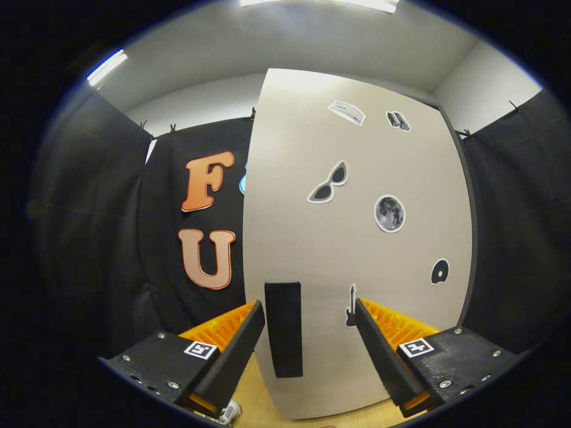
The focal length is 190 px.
Estimate the camera's range to pixel (405, 157).
20 cm.
Is pixel (432, 114) farther from the camera than pixel (436, 276), or is it the other way around?
Pixel (432, 114).
What is the distance between the camera and pixel (222, 104)?
119 cm.
Quick check: how far is pixel (222, 104) from pixel (432, 114)?
142 cm.
What's the camera's distance to pixel (253, 82)?
128 cm.
